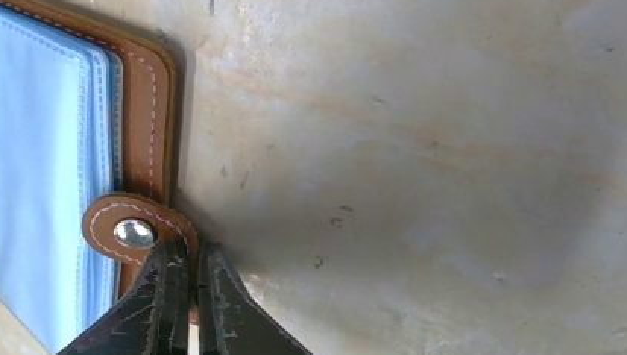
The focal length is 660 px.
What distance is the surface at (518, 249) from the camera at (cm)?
11.6 cm
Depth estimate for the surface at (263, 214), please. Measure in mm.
137 mm
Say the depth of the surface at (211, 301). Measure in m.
0.105 m
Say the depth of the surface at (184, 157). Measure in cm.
13.9 cm
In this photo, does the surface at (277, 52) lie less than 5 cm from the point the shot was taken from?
No
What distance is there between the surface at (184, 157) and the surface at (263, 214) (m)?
0.021 m
